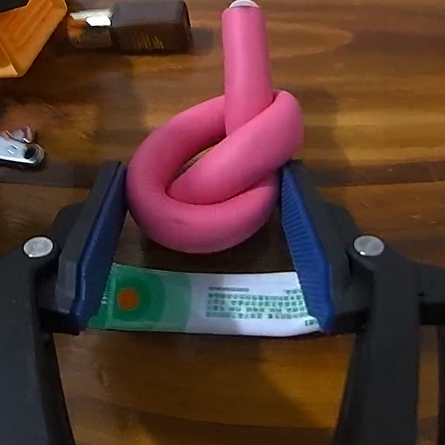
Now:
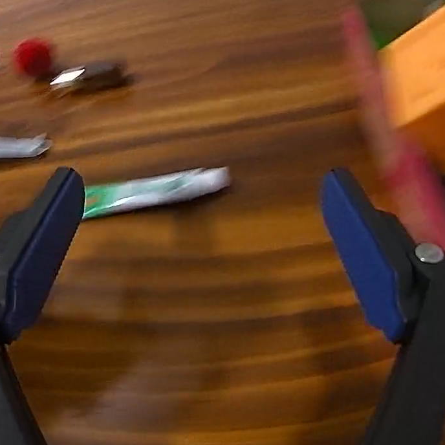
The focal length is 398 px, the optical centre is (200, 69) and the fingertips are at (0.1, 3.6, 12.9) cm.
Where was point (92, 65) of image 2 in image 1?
[132, 5]
